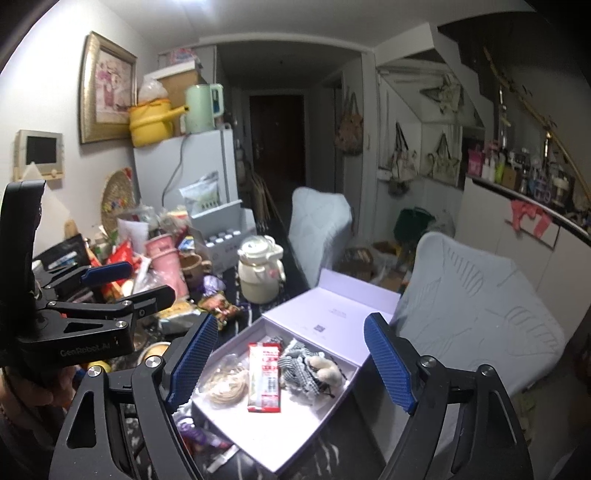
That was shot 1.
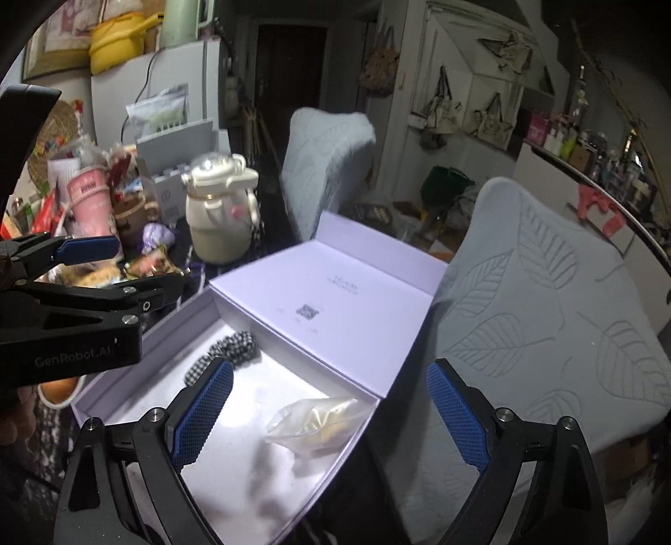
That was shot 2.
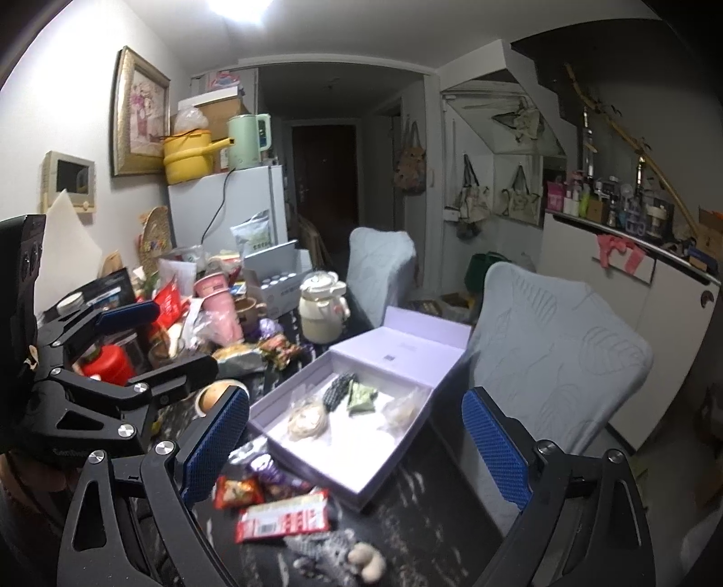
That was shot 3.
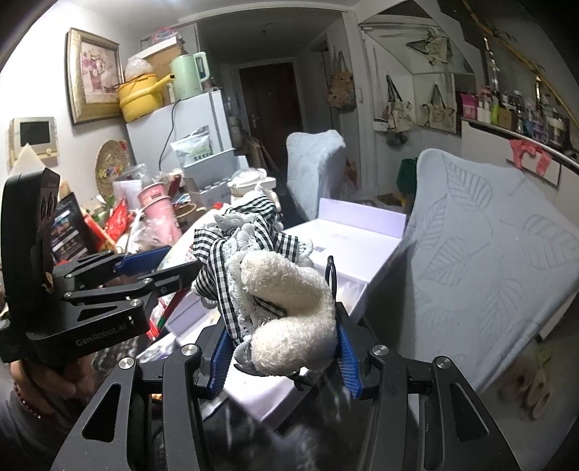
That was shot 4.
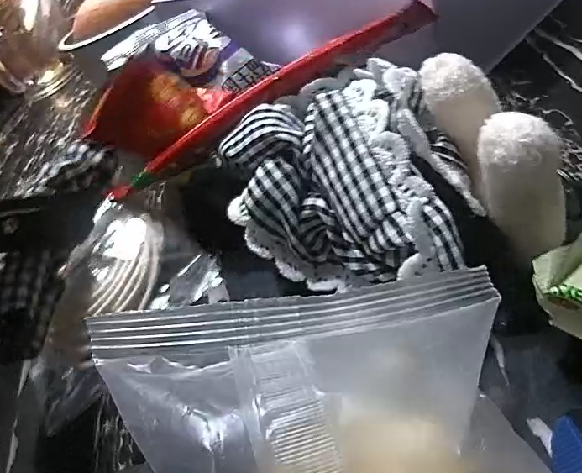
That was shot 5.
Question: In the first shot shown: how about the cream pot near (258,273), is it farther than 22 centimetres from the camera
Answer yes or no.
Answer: yes

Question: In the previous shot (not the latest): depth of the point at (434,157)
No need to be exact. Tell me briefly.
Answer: Along the camera's viewing axis, the point at (434,157) is 38 centimetres out.

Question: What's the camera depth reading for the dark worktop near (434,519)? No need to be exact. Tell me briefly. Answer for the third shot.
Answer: The range from the camera to the dark worktop near (434,519) is 27 centimetres.

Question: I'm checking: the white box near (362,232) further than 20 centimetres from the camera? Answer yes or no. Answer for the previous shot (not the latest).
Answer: yes

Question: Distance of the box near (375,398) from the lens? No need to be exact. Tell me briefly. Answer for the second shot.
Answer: From where the picture was taken, the box near (375,398) is about 20 centimetres away.

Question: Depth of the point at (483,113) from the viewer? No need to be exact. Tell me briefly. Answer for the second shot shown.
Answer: Relative to the camera, the point at (483,113) sits at a depth of 147 centimetres.

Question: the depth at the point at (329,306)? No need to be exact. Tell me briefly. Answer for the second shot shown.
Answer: Seen from the camera, the point at (329,306) lies at a depth of 29 centimetres.

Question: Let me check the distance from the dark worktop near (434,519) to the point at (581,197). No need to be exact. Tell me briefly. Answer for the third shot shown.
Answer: The distance separating the dark worktop near (434,519) and the point at (581,197) is roughly 168 centimetres.

